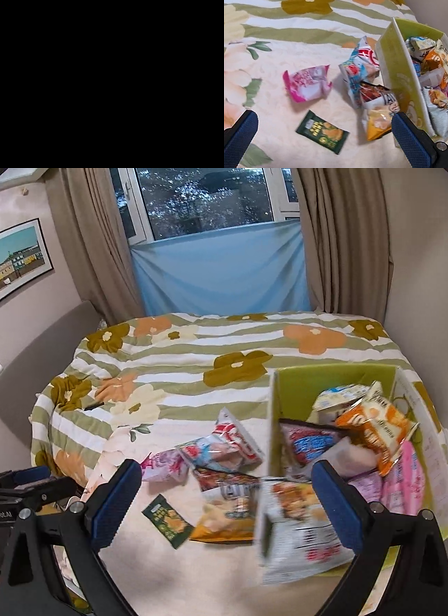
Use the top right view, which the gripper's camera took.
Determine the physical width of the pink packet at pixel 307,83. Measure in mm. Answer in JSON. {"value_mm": 85}
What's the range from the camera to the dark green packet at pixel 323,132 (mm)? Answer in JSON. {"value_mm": 295}
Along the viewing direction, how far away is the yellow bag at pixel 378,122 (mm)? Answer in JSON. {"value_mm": 276}
